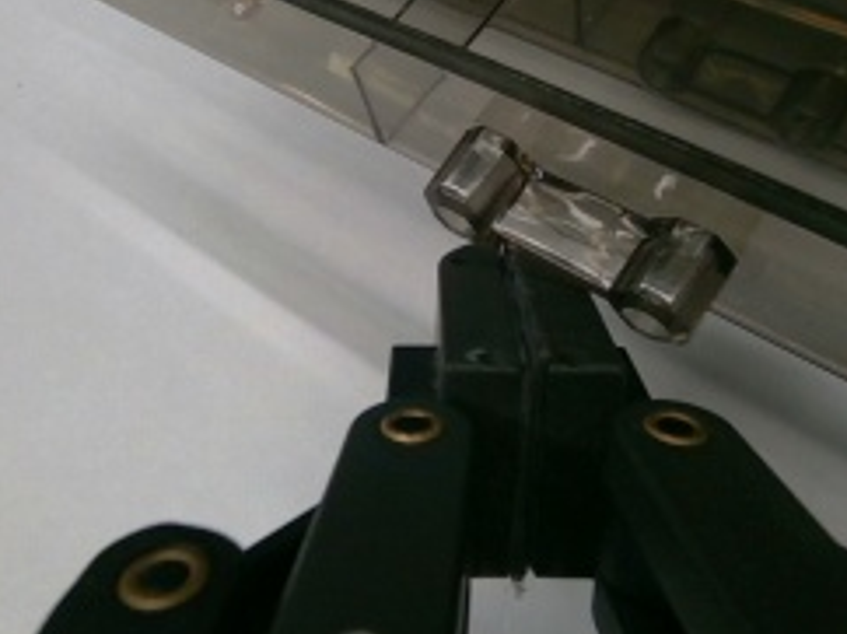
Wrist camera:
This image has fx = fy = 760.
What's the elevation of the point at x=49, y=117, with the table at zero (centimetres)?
0.0

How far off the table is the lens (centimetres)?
13.1

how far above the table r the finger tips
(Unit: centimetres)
2.8

